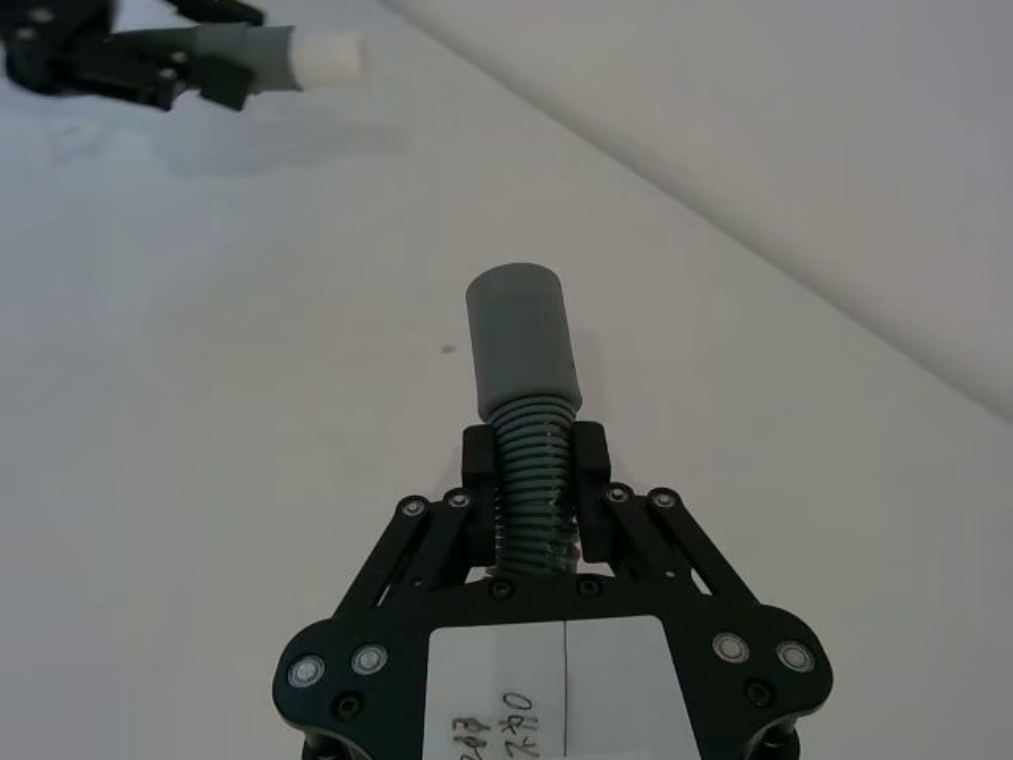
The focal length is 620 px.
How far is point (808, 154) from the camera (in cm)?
28.4
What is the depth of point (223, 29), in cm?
23.2
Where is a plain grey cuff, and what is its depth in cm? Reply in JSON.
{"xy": [523, 336], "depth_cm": 17.1}
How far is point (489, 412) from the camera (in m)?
0.170
